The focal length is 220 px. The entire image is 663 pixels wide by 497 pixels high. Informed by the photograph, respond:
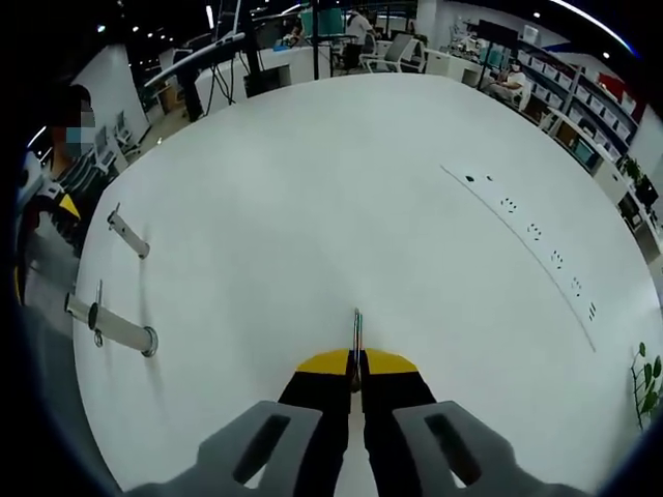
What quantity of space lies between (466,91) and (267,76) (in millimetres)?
2047

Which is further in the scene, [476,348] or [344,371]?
[476,348]

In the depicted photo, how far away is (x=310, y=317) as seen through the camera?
0.135 metres

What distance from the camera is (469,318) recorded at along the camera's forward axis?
13.2cm

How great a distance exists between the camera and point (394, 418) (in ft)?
0.173

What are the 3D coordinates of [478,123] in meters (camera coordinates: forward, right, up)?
(0.315, 0.256, 0.252)

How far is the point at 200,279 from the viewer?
0.147 m

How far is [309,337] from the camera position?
0.128 metres

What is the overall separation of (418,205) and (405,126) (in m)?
0.167

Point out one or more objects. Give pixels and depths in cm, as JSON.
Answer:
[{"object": "thin cotter pin", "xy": [356, 331], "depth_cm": 12.7}]

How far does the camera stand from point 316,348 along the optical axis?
124mm

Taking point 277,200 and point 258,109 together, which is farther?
point 258,109

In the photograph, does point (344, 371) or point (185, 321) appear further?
point (185, 321)

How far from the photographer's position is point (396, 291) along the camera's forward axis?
0.144 m

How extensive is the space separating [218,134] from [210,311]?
0.310 m

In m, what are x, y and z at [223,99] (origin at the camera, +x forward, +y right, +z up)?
(1.261, -1.005, 1.260)

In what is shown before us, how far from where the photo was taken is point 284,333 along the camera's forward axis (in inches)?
5.06

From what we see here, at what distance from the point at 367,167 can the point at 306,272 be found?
0.130 m
